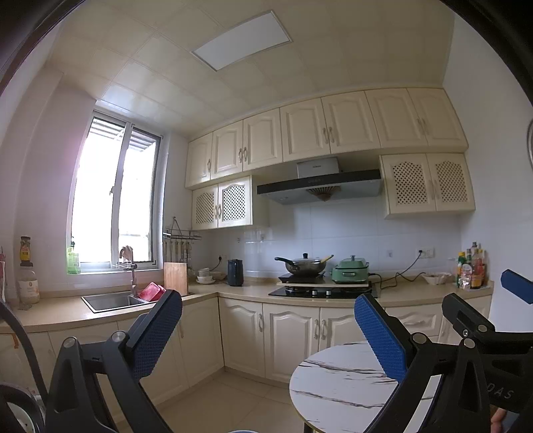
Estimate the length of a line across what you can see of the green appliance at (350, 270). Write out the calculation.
Real size: about 16.9 cm
Opposite edges: (350, 257), (350, 283)
Size in the image = 283 - 257 = 26 px
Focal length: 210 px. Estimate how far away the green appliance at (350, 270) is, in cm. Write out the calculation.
Distance = focal length * real size / size in the image = 210 * 16.9 / 26 = 136.5 cm
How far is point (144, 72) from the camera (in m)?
1.10
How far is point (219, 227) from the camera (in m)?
2.02
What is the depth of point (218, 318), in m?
1.55
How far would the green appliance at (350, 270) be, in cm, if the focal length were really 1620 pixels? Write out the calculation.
Distance = focal length * real size / size in the image = 1620 * 16.9 / 26 = 1053.0 cm
